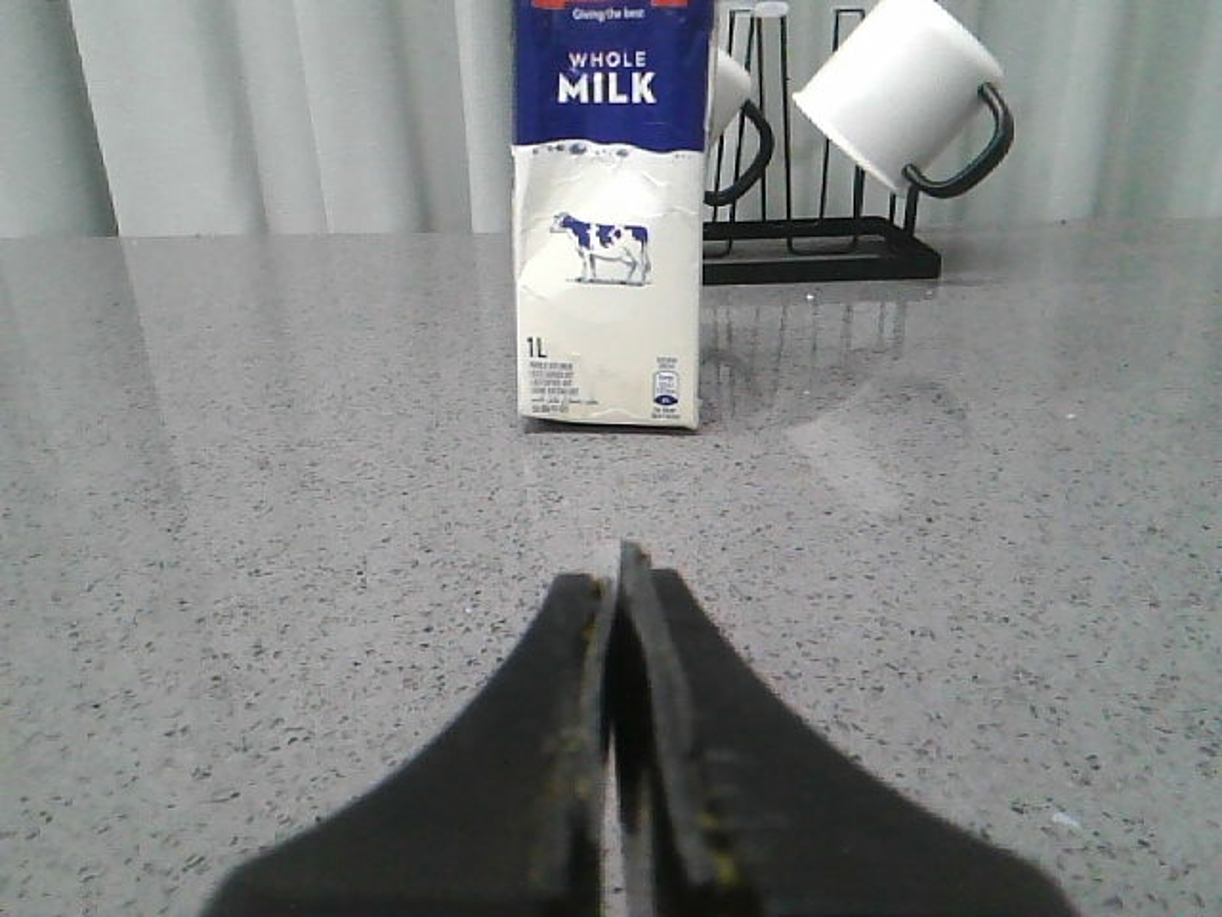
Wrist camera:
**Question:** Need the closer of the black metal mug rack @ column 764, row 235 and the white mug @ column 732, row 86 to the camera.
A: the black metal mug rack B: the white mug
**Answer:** B: the white mug

